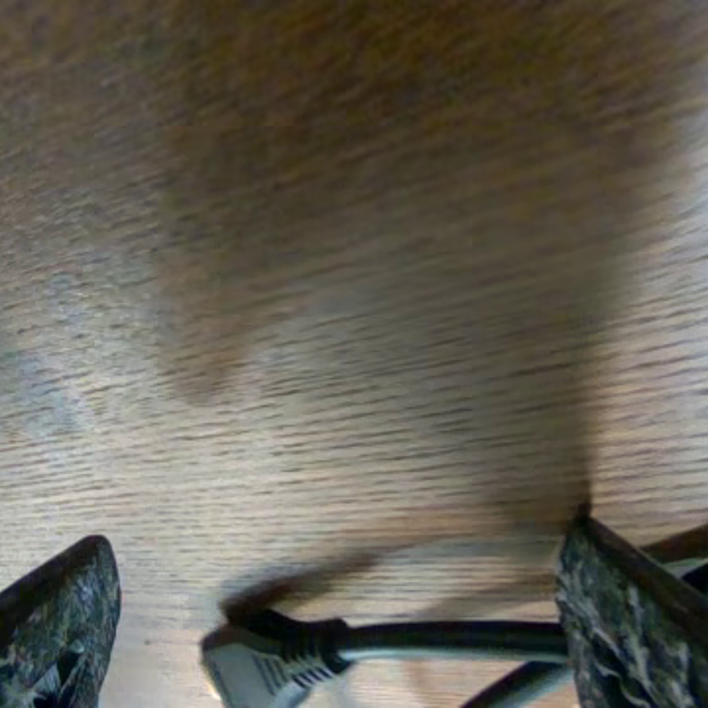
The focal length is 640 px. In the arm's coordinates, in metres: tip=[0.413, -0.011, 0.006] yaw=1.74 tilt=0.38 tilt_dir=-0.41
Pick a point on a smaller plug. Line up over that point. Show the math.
Smaller plug: pixel (270, 655)
Spot straight below the gripper: (361, 496)
Offset right in the image ≈ -0.017 m
Offset up in the image ≈ -0.055 m
Image right, in the arm's axes = (cos(yaw), sin(yaw)) = (cos(1.74), sin(1.74)) = (-0.168, 0.986)
Image up, in the arm's axes = (-sin(yaw), cos(yaw)) = (-0.986, -0.168)
Move = offset right · image right + offset up · image up = -0.017 · (-0.168, 0.986) + (-0.055) · (-0.986, -0.168) = (0.057, -0.008) m
New position = tip + move = (0.413, -0.011) + (0.057, -0.008) = (0.470, -0.019) m
Length of the move = √(0.057² + (-0.008)²) = 0.058 m
Lined up before the move (within 0.02 m)? 0.058 ≥ 0.02, so no
